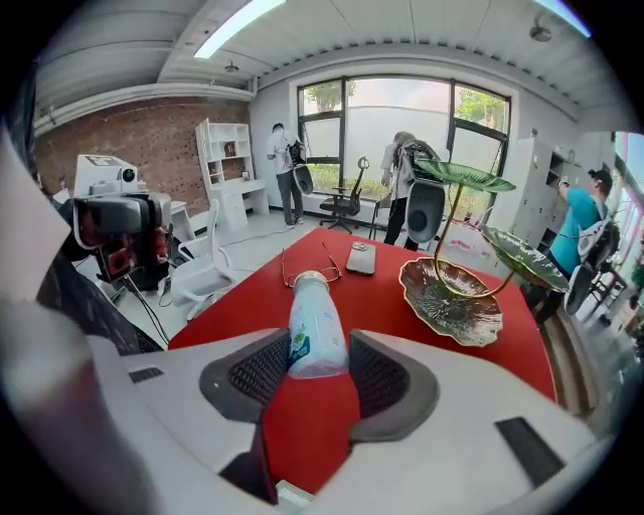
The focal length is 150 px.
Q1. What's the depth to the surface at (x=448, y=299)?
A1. ~28cm.

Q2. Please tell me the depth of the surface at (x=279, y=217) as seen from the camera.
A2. ~308cm.

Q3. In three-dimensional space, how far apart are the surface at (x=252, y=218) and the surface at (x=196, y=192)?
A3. ~124cm.

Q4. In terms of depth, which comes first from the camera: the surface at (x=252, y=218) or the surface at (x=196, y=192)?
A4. The surface at (x=196, y=192).

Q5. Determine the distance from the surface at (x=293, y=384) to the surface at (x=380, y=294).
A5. ~25cm.

